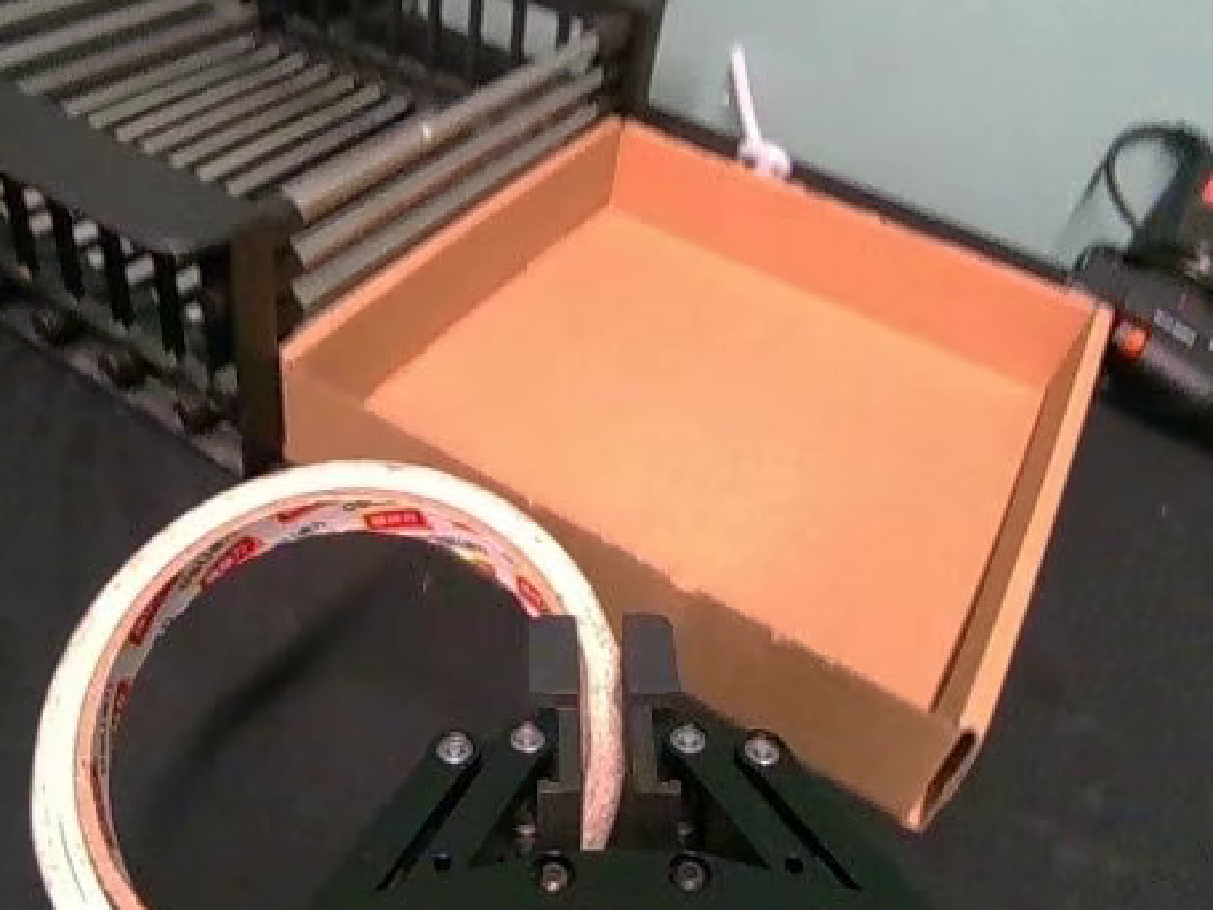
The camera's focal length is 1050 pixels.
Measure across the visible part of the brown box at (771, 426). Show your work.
Actual span ≈ 20.2 cm
Edges: (443, 231), (1033, 582)
Span in the image = sqrt((1033 - 443)^2 + (582 - 231)^2) = 687 px
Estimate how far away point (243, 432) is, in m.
0.290
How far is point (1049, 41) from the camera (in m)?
0.431
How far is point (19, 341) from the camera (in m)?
0.341
